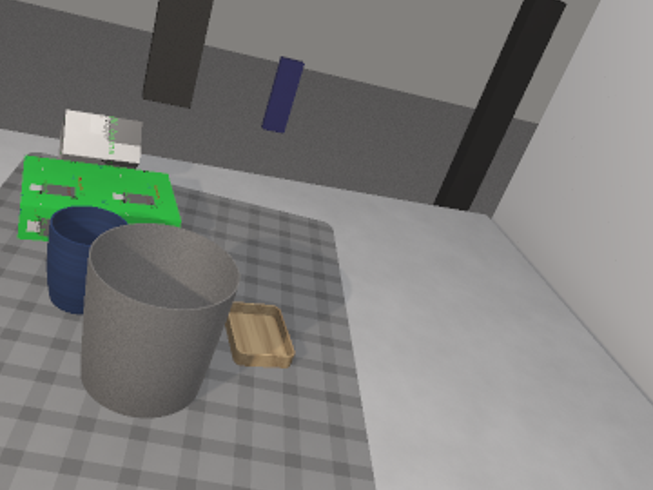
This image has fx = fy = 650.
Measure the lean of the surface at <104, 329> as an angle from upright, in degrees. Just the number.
3
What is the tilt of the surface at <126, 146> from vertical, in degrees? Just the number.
42
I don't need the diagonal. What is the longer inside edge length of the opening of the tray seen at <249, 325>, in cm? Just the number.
6
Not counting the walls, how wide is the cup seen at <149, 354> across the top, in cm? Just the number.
10
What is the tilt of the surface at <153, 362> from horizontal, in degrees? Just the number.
86
